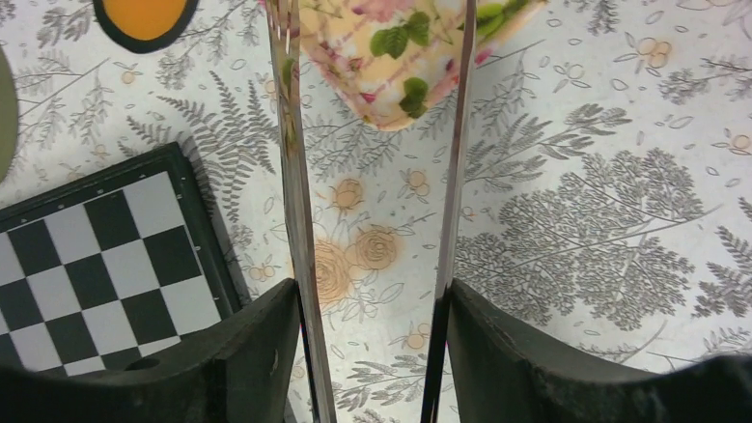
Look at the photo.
Input: The gripper must shift which way to line up with the smiley coaster at (143, 24), left or right?
(A) right
(B) left
Output: (B) left
Input: how much do we shift the wrist sideways to center the fingers on the chessboard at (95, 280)
(A) left 20 cm
(B) right 20 cm
Output: (A) left 20 cm
Input: fingertips to the smiley coaster at (143, 24), forward component along the gripper's axis only?
(A) 4 cm
(B) 12 cm
(C) 7 cm
(D) 20 cm
Output: (D) 20 cm
Input: Would the chessboard remain out ahead of the end effector after it moves 20 cm forward?
(A) Yes
(B) No
Output: (B) No
Input: How much further along its pointing direction must the tool tip go to reach the level of the flowered tray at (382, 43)?
(A) 16 cm
(B) 9 cm
Output: (A) 16 cm
